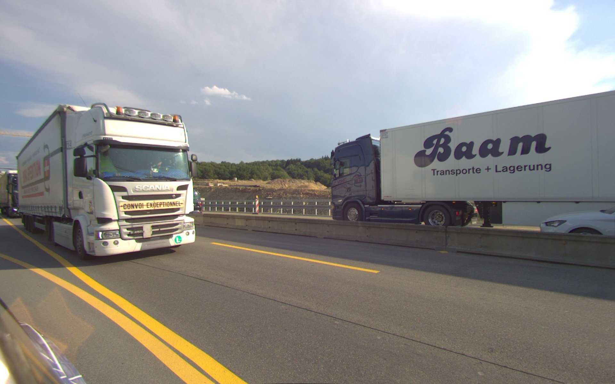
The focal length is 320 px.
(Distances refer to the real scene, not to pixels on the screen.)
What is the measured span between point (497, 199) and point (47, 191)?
14.7 m

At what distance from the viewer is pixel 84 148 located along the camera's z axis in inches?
301

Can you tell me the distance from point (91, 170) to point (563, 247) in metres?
10.8

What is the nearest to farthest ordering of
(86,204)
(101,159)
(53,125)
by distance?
(86,204) < (101,159) < (53,125)

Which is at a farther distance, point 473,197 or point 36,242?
point 36,242

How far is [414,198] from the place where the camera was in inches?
482

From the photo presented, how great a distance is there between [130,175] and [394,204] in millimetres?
9447

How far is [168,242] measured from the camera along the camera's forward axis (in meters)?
8.23

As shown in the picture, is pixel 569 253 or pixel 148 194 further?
pixel 148 194

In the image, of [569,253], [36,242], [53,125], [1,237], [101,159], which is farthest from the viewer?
[1,237]

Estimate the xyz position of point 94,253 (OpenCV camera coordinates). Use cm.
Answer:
(-481, 141, 738)

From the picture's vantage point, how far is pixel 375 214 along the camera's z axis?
13550mm

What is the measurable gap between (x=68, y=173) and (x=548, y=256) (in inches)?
454

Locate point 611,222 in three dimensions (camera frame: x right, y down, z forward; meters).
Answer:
(6.71, 0.68, 6.93)

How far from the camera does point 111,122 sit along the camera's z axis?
7.56 m

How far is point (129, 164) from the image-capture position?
9.63 metres

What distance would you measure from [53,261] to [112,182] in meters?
2.44

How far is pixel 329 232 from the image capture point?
10.3 m

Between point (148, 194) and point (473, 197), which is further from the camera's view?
point (473, 197)

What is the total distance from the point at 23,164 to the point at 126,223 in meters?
12.6

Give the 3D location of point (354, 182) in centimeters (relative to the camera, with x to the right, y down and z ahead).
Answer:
(230, -36, 1425)

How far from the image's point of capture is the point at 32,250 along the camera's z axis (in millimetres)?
9501

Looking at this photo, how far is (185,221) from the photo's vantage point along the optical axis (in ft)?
28.7
